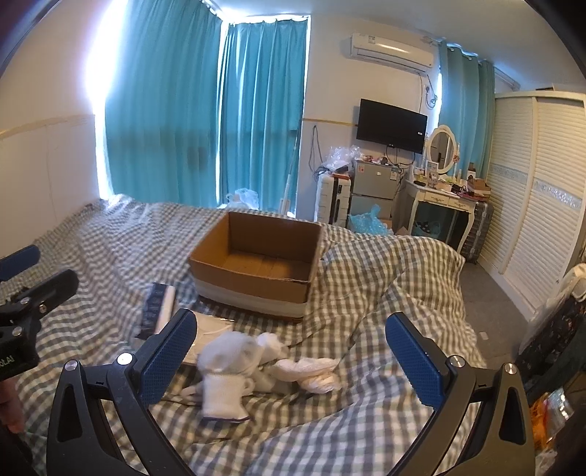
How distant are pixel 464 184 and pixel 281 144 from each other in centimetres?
202.3

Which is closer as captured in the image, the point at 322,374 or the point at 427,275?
the point at 322,374

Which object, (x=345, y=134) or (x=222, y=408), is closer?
(x=222, y=408)

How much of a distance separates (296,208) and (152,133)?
1647mm

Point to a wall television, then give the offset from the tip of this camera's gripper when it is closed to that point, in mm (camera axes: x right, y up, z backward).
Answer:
(392, 125), offset (983, 1225, -1703)

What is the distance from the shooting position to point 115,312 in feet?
1.12

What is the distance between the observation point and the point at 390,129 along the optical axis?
186.0cm

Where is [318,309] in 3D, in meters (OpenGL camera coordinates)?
(0.051, -0.121, -0.422)

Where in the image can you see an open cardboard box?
(256,264)

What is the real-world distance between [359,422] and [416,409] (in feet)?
0.21

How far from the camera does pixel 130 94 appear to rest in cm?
89.6

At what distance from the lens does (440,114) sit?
166.2cm

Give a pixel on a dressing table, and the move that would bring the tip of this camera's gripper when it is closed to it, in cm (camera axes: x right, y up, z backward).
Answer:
(440,194), offset (136.4, 51.3, -159.8)

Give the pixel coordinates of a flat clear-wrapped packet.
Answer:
(211, 330)

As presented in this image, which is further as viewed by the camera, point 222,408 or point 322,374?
point 322,374

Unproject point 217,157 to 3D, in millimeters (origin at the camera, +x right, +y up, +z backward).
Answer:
(-822, 975, -2262)

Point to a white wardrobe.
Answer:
(542,183)

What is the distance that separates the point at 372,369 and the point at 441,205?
2.04 meters

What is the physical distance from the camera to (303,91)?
1.98 m

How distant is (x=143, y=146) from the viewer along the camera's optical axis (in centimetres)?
118.8

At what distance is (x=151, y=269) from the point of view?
1.536ft

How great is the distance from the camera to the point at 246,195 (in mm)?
2233
